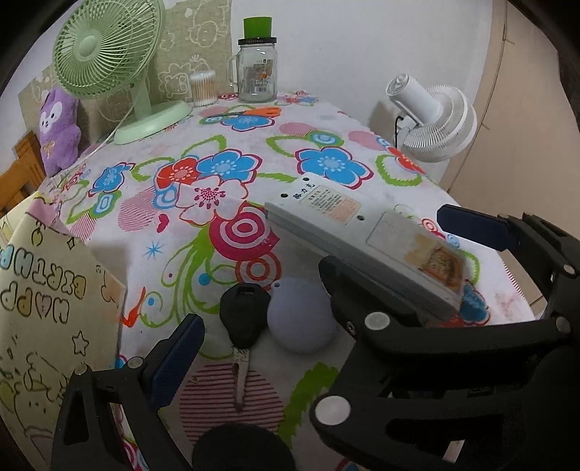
From the camera, point (149, 269) is more distant than point (278, 437) by 5.4cm.
The camera is separated from point (176, 295) by 12.9cm.
Of point (309, 371) and point (179, 96), the one nearer the lens is point (309, 371).
